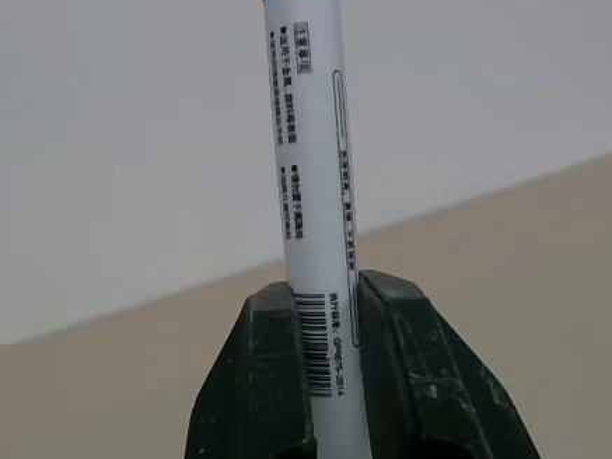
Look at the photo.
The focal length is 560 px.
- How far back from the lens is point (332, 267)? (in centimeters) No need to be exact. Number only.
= 9
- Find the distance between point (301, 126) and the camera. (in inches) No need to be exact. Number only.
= 4
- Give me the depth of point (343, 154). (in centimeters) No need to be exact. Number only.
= 9
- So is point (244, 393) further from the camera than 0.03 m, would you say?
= Yep.
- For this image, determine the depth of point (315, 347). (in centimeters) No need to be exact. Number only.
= 9
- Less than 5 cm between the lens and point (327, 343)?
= Nope.
